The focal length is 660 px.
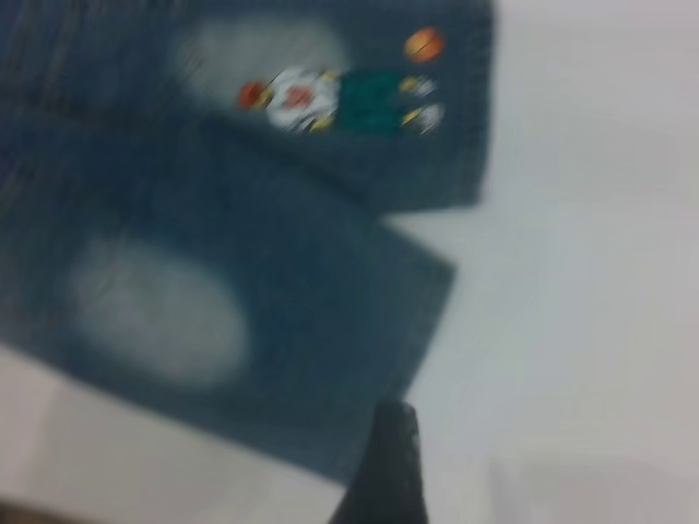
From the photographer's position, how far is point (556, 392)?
0.471m

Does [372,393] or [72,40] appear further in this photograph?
[72,40]

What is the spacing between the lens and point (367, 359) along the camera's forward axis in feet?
1.625

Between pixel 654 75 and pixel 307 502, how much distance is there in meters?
0.424

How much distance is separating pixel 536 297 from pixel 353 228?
14.9 centimetres

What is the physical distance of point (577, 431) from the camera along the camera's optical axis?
46.2 centimetres

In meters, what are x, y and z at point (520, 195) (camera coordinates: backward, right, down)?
(-0.517, 0.137, -0.056)

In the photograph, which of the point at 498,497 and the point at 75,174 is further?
the point at 75,174

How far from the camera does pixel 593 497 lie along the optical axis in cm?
44.9

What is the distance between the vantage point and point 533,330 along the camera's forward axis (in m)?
0.486

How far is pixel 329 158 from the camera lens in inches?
21.52

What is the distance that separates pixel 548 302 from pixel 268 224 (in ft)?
0.738

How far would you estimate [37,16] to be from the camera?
63.0 centimetres

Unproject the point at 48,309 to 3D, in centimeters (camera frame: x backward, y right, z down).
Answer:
(-54.3, -23.9, 3.4)

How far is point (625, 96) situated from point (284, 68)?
28.1 cm

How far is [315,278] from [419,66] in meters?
0.204

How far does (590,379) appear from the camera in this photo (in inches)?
18.52

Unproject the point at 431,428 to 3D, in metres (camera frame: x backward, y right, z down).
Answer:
(-0.476, 0.063, 0.115)

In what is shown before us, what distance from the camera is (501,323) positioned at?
49.0 centimetres

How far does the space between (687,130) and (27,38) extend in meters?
0.579

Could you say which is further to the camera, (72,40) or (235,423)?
(72,40)
